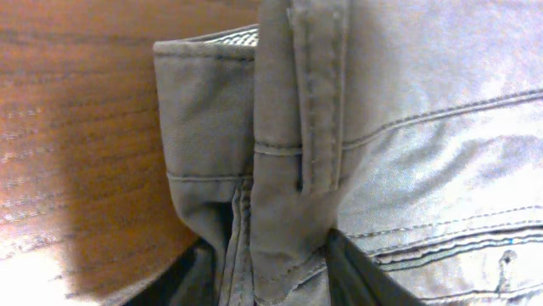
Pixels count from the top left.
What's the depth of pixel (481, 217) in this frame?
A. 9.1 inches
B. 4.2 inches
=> B
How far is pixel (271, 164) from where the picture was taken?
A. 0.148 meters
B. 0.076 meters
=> B
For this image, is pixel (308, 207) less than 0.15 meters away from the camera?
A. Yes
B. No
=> A
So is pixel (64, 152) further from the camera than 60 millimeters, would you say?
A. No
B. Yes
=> B
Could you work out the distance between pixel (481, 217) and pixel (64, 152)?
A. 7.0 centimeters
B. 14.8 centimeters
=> B
